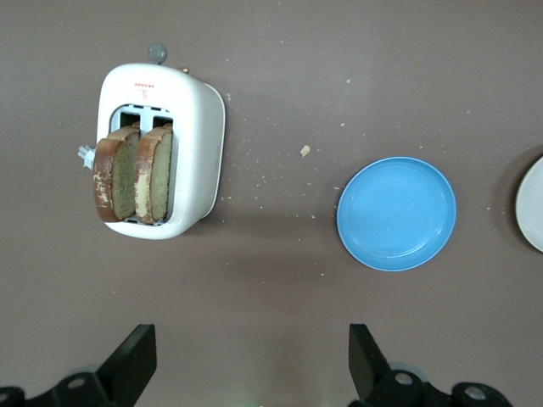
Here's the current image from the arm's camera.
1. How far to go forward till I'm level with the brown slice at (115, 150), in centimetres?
19.7 cm.
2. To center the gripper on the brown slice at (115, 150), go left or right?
Left.
